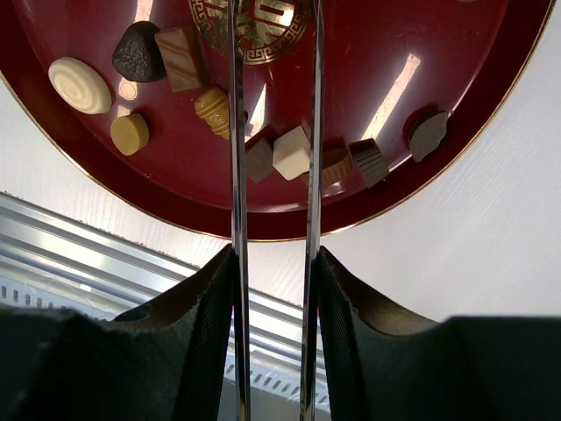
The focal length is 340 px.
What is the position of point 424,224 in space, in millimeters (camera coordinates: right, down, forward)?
(109, 11, 260)

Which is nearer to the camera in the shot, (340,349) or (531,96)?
(340,349)

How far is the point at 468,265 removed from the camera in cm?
27.7

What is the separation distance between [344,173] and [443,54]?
8.8 cm

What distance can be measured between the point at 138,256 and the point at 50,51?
0.16 meters

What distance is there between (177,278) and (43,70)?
18.4 centimetres

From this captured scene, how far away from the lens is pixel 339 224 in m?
0.24

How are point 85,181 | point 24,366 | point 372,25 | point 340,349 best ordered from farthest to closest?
point 85,181
point 372,25
point 340,349
point 24,366

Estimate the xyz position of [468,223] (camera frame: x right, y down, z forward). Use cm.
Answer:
(14.1, 1.0, 25.7)

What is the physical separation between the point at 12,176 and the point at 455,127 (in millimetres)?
321

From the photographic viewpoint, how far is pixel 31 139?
0.811 ft

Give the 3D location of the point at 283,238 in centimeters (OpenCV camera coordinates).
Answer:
(0.1, 2.0, 24.3)

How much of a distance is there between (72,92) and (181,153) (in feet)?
0.24

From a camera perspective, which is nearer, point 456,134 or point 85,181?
point 456,134

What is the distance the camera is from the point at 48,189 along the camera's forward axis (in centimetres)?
26.8

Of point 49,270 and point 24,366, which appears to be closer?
point 24,366

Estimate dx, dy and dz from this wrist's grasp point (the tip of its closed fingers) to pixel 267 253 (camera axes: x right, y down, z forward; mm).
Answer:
(-9, 18, 135)

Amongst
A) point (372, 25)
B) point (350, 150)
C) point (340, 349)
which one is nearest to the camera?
point (340, 349)

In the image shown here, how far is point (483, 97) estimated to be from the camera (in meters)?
0.20

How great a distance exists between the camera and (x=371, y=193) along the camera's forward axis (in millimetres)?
237

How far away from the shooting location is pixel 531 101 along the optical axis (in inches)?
8.30

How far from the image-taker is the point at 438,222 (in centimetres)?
25.9

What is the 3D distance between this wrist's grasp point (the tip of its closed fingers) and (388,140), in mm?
123

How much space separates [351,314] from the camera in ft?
0.25

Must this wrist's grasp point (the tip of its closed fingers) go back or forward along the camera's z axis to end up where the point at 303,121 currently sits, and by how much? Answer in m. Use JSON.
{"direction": "forward", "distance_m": 0.074}

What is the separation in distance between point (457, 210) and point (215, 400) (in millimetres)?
224

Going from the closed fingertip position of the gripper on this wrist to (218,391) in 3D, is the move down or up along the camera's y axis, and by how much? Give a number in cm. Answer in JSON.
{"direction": "down", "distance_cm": 3.4}
